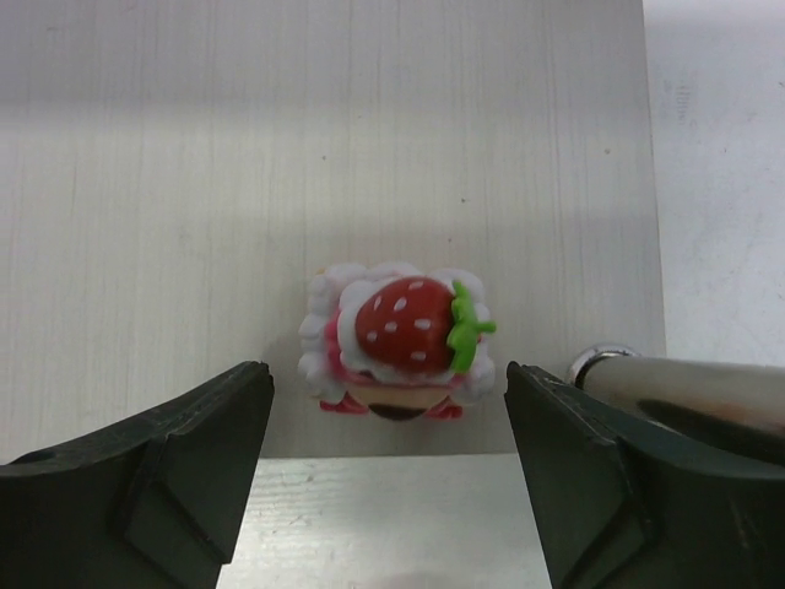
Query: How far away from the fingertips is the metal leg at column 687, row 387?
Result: Around 0.081m.
